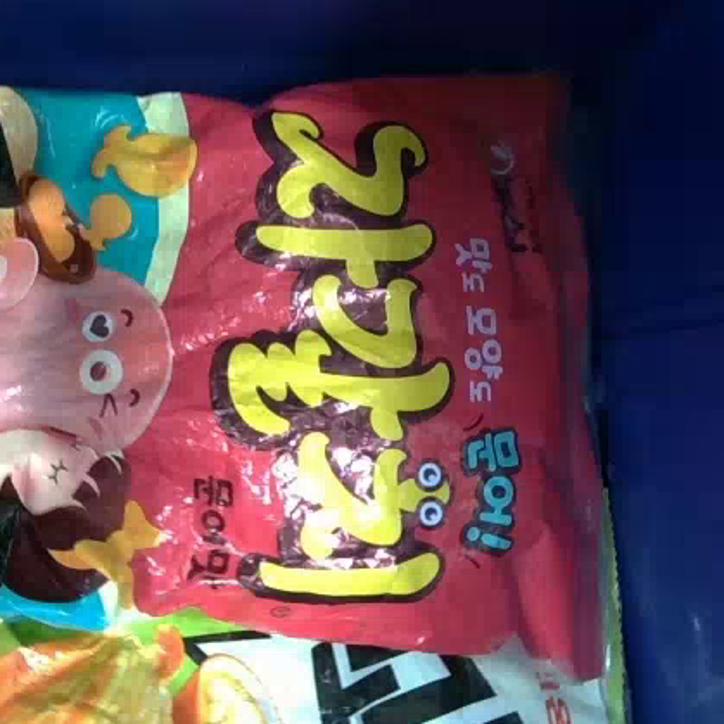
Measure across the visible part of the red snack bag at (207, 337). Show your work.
Physical span: about 14.2 cm
Edges: (198, 97), (219, 615)
Span in the image = sqrt((219 - 198)^2 + (615 - 97)^2) = 518 px
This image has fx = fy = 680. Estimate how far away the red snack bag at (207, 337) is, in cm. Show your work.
Distance from the camera = focal length * physical span / span in the image = 680 * 14.2 / 518 = 18.6 cm
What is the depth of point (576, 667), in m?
0.20
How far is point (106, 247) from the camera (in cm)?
17.8
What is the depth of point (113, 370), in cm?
17.1
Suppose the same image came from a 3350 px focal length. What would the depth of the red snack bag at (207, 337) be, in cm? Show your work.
Distance from the camera = focal length * physical span / span in the image = 3350 * 14.2 / 518 = 91.8 cm
